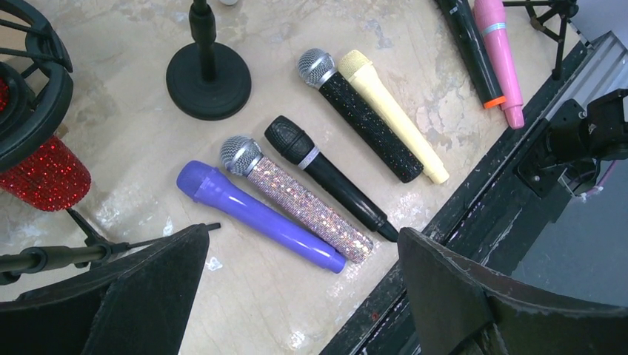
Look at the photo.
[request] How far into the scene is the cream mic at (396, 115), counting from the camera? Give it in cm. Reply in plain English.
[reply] The cream mic at (396, 115) appears at a camera distance of 45.8 centimeters.
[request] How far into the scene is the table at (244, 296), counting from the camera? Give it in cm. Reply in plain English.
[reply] The table at (244, 296) appears at a camera distance of 40.4 centimeters.
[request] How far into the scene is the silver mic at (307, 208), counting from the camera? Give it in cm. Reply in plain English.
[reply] The silver mic at (307, 208) appears at a camera distance of 40.2 centimeters.
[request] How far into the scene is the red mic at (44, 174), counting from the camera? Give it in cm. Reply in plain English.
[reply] The red mic at (44, 174) appears at a camera distance of 18.1 centimeters.
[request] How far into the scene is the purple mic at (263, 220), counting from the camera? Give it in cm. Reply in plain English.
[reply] The purple mic at (263, 220) appears at a camera distance of 39.2 centimeters.
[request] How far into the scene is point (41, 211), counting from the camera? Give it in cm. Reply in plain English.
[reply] Point (41, 211) appears at a camera distance of 36.5 centimeters.
